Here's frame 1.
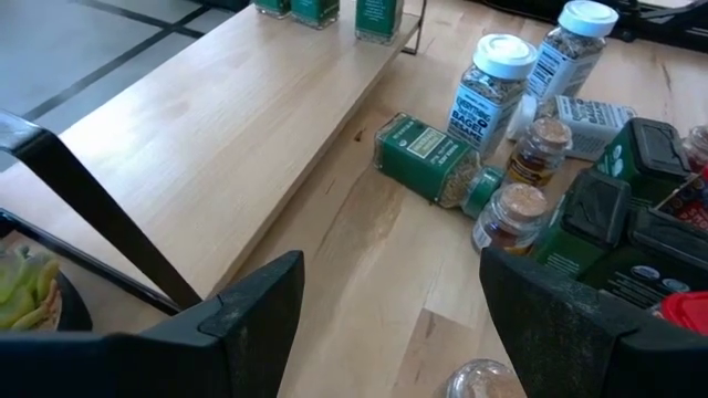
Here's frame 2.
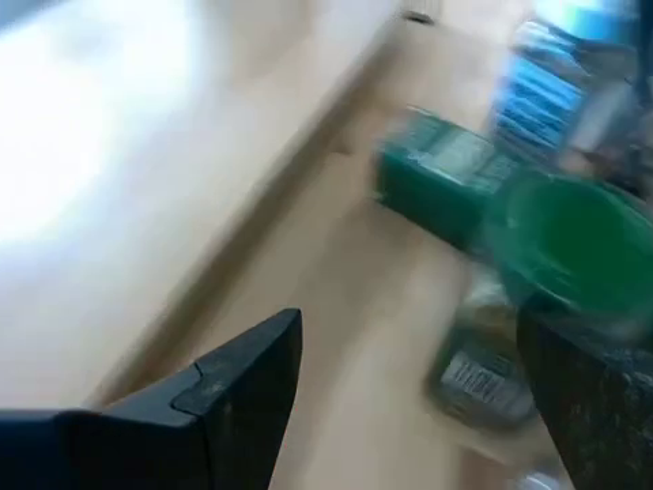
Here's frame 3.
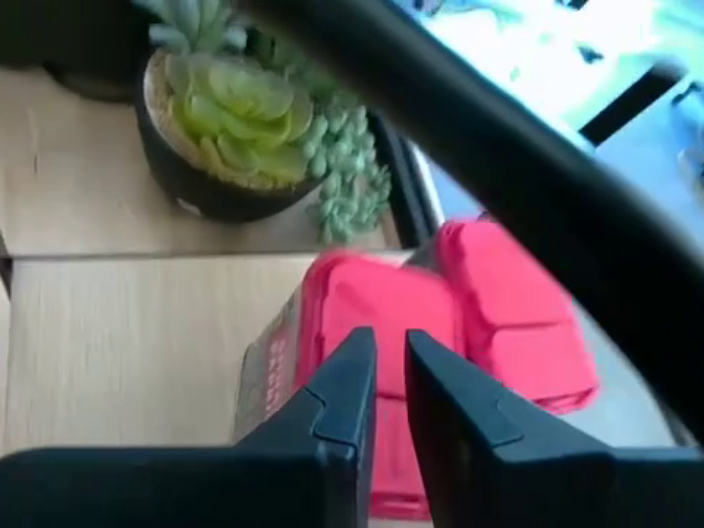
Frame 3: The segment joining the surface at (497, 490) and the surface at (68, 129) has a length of 11 inches.
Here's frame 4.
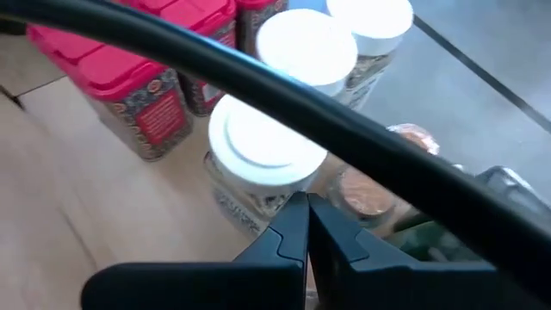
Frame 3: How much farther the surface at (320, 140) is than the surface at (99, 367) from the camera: 2 inches.
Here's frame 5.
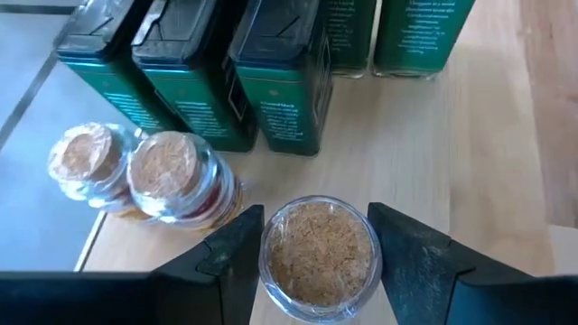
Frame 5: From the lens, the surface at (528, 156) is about 8 inches away.
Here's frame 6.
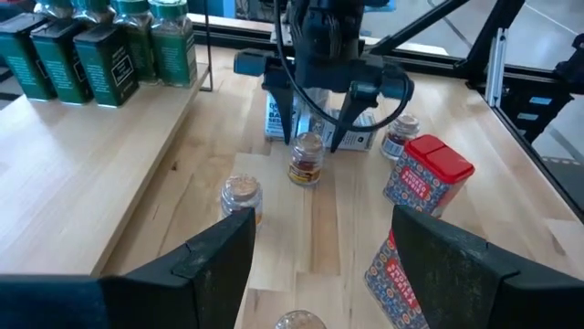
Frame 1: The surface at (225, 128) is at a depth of 12 inches.
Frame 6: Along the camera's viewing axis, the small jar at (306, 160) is 13 inches out.
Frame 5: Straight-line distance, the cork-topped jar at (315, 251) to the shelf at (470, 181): 7 inches.
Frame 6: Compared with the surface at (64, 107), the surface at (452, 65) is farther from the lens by 12 inches.
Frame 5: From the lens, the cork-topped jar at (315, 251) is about 3 inches away.
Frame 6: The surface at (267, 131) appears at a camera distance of 16 inches.
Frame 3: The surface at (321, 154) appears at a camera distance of 9 inches.
